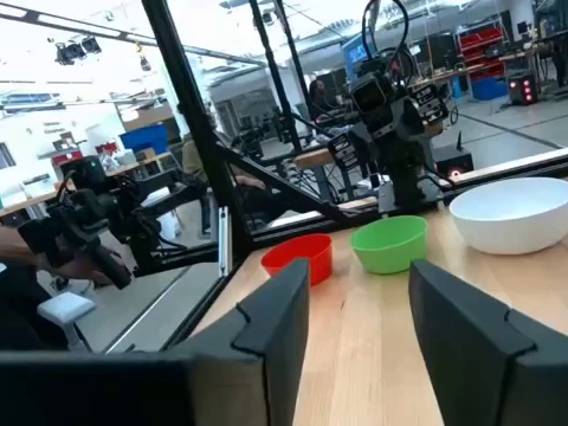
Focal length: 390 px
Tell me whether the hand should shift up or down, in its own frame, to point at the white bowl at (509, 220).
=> down
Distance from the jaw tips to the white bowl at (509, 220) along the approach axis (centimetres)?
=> 34
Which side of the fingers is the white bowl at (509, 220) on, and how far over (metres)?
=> 0.21 to the right
